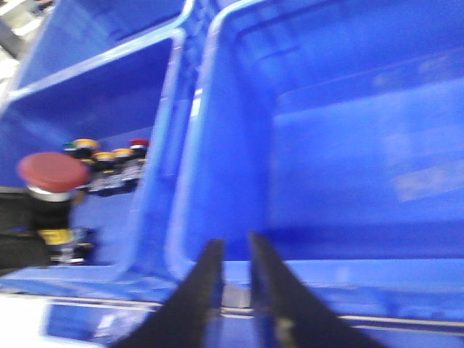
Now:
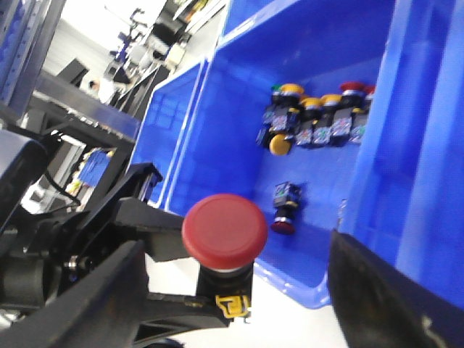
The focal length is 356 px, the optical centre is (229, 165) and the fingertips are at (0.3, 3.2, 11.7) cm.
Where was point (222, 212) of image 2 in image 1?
[51, 161]
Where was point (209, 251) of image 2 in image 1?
[43, 179]
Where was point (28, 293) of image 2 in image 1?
out of view
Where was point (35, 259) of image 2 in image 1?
out of view
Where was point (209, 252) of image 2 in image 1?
[43, 179]
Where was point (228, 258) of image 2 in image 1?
[56, 183]
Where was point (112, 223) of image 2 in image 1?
out of view
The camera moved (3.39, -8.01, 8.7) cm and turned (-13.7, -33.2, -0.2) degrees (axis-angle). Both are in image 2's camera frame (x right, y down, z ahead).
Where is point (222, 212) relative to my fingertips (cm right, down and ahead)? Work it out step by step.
Same point in image 1: (51, 161)
Lens distortion: small
Without the rotation = (51, 161) rotated by (13.7, 33.2, 0.2) degrees = (270, 76)
Shift in y = 76 − 212 = -136 px
Pixels from centre = 76 − 165 = -89 px
Depth = (focal length × move down − pixels from centre × move ahead) ÷ shift = (356 × (-8.01) − (-89) × 8.7) ÷ (-136) = (-2851.56 − (-774.3)) ÷ (-136) = -2077.26 ÷ (-136) = 15.3 cm
Right of the camera = (x − centre x) × depth ÷ focal length = (222 − 229) × 15.3 ÷ 356 = -0.3 cm
Down from the camera = (y − centre y) × depth ÷ focal length = (212 − 165) × 15.3 ÷ 356 = 2.0 cm
From the fingertips = (right, down, depth) − fingertips = (-0.3, 2.0, 15.3) − (0.3, 3.2, 11.7) = (-0.6, -1.2, 3.6) cm
Between the fingers? no
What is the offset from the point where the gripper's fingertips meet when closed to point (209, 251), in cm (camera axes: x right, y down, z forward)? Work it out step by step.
Same point in image 1: (43, 179)
Lens distortion: small
Without the rotation = (43, 179) rotated by (13.7, 33.2, 0.2) degrees = (264, 94)
Shift in y = 94 − 251 = -157 px
Pixels from centre = 94 − 165 = -71 px
Depth = (focal length × move down − pixels from centre × move ahead) ÷ shift = (356 × (-8.01) − (-71) × 8.7) ÷ (-157) = (-2851.56 − (-617.7)) ÷ (-157) = -2233.86 ÷ (-157) = 14.2 cm
Right of the camera = (x − centre x) × depth ÷ focal length = (209 − 229) × 14.2 ÷ 356 = -0.8 cm
Down from the camera = (y − centre y) × depth ÷ focal length = (251 − 165) × 14.2 ÷ 356 = 3.4 cm
From the fingertips = (right, down, depth) − fingertips = (-0.8, 3.4, 14.2) − (0.3, 3.2, 11.7) = (-1.1, 0.2, 2.5) cm
Between the fingers? no
